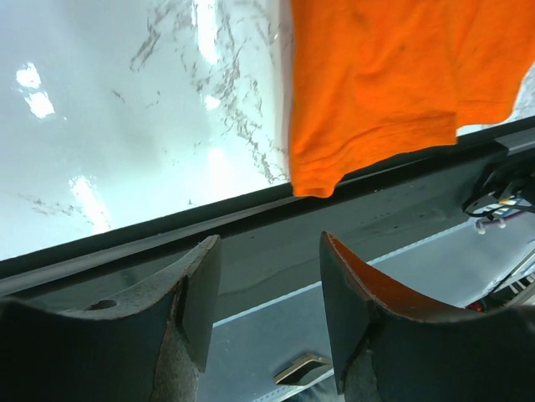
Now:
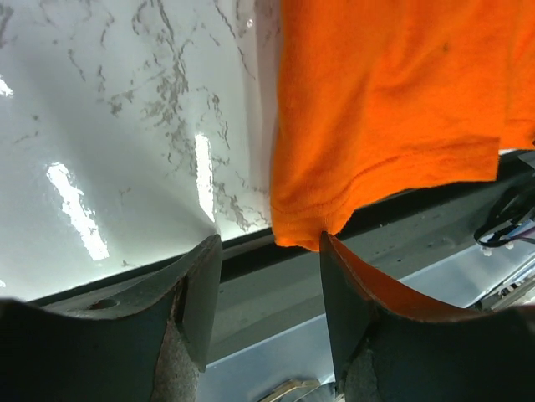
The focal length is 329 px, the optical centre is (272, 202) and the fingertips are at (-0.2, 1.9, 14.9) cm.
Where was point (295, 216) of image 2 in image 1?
[306, 167]
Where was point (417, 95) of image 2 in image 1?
[387, 80]
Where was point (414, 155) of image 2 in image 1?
[391, 126]
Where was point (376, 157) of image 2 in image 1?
[363, 126]
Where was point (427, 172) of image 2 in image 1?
[403, 140]
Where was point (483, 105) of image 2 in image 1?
[437, 86]
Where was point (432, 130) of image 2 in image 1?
[402, 106]
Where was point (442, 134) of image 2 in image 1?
[411, 110]
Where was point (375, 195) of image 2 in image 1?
[366, 158]
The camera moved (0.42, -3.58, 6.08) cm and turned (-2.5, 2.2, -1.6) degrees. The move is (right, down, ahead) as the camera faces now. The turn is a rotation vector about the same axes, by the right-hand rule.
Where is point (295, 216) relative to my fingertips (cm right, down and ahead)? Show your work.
Match in image 1: (306, 167)
Lens distortion: small
With the camera's turn undone = (306, 167) rotated by (2.5, -2.2, 1.6) degrees = (295, 153)
Parallax in y = 153 - 216 = -63 px
Pixels from centre = 153 - 202 = -49 px
Depth = (focal length * move down - pixels from centre * move ahead) / parallax = (329 * (-3.58) - (-49) * 6.08) / (-63) = (-1177.82 - (-297.92)) / (-63) = -879.9 / (-63) = 14.0 cm
Right of the camera = (x - centre x) * depth / focal length = (295 - 272) * 14.0 / 329 = 1.0 cm
Down from the camera = (y - centre y) * depth / focal length = (216 - 202) * 14.0 / 329 = 0.6 cm
From the fingertips = (right, down, depth) - fingertips = (1.0, 0.6, 14.0) - (-0.2, 1.9, 14.9) = (1.2, -1.3, -0.9) cm
Between the fingers? maybe
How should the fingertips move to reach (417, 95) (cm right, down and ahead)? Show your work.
Match in image 1: (387, 80)
Lens distortion: small
With the camera's turn undone = (387, 80) rotated by (2.5, -2.2, 1.6) degrees = (378, 68)
Parallax in x = 378 - 417 = -39 px
Pixels from centre = 378 - 272 = 106 px
Depth = (focal length * move right - pixels from centre * move ahead) / parallax = (329 * 0.42 - 106 * 6.08) / (-39) = (138.18 - 644.48) / (-39) = -506.3 / (-39) = 13.0 cm
Right of the camera = (x - centre x) * depth / focal length = (417 - 272) * 13.0 / 329 = 5.7 cm
Down from the camera = (y - centre y) * depth / focal length = (95 - 202) * 13.0 / 329 = -4.2 cm
From the fingertips = (right, down, depth) - fingertips = (5.7, -4.2, 13.0) - (-0.2, 1.9, 14.9) = (5.9, -6.1, -1.9) cm
Between the fingers? no
